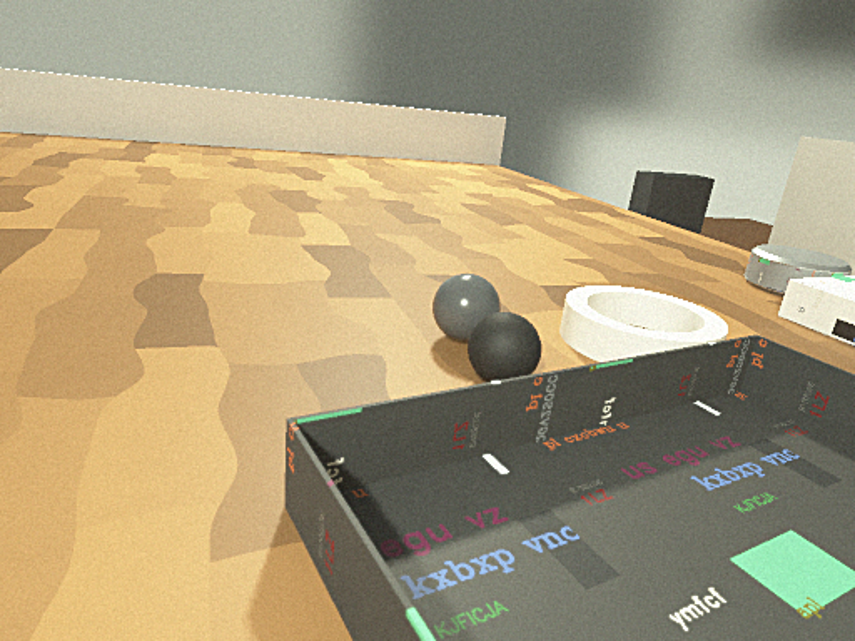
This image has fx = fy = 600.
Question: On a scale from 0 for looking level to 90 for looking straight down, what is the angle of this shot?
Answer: 21 degrees

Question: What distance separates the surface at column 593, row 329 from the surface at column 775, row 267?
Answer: 292 mm

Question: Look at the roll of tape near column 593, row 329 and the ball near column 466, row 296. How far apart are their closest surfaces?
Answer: 49 mm

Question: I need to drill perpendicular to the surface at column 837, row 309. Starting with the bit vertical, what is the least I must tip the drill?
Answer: 90 degrees

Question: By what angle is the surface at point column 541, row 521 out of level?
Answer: 0 degrees

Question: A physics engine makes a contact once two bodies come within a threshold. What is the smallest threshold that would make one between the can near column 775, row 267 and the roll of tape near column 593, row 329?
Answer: 189 mm

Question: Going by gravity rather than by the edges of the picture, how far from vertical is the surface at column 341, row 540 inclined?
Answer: 0 degrees

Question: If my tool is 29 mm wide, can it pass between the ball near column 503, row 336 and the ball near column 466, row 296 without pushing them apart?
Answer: no

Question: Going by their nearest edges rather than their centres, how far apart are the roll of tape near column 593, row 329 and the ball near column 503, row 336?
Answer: 58 mm

